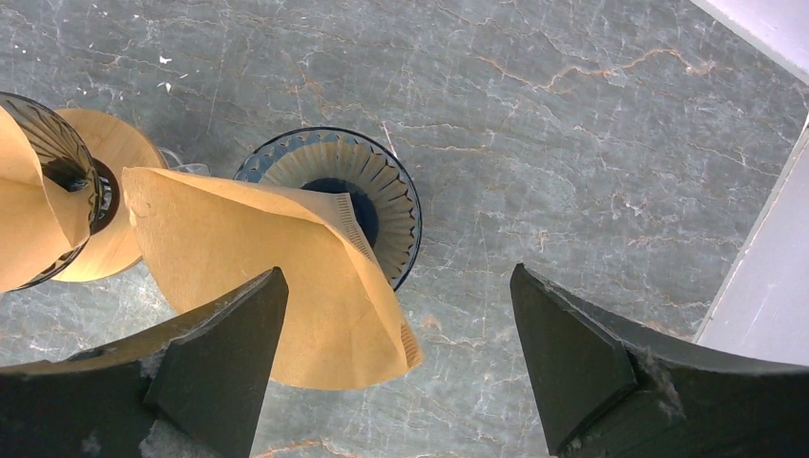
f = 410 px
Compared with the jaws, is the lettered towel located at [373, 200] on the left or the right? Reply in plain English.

I can't spot any lettered towel.

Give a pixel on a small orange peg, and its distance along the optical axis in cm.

There isn't a small orange peg in this view.

